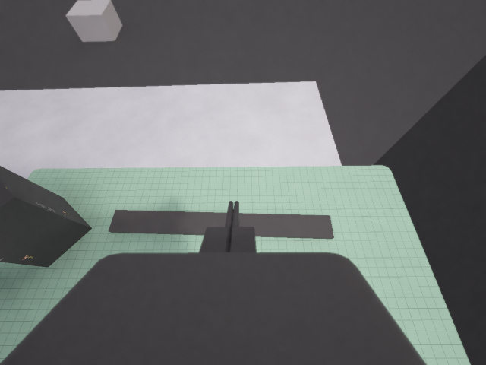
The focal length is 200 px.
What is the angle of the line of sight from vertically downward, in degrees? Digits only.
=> 28
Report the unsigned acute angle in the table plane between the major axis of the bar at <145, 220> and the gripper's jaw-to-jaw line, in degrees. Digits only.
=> 2
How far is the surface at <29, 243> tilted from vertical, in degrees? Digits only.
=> 0
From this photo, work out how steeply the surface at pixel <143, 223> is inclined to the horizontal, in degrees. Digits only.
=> 0
